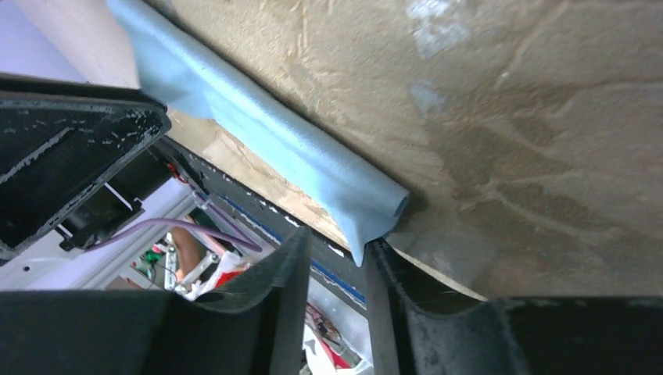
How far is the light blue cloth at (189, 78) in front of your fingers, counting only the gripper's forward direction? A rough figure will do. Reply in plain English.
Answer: Projected onto the approach axis, the distance from the fingertips to the light blue cloth at (189, 78) comes to 0.05 meters.
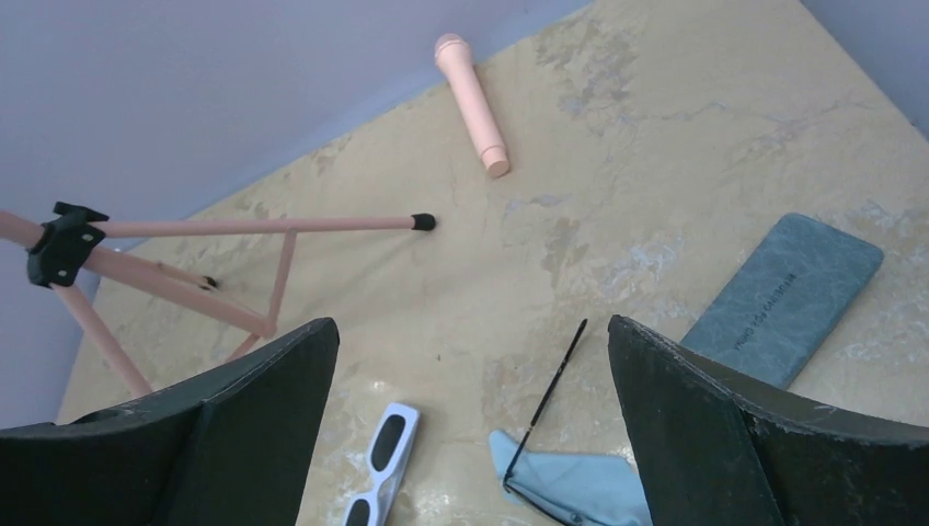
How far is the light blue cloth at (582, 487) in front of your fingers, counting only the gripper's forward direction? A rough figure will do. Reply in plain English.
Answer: Projected onto the approach axis, the distance from the fingertips to the light blue cloth at (582, 487) comes to 0.04 meters.
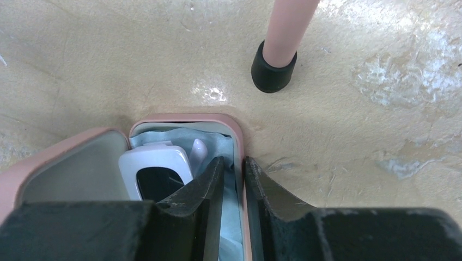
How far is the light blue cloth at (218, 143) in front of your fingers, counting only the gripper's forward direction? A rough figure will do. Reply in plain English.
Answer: Projected onto the approach axis, the distance from the fingertips to the light blue cloth at (218, 143) comes to 0.01 meters.
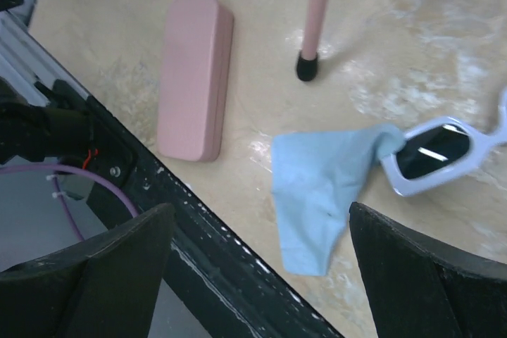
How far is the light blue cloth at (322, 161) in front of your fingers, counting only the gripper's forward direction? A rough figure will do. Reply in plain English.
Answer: Projected onto the approach axis, the distance from the fingertips to the light blue cloth at (322, 161) comes to 0.12 meters.
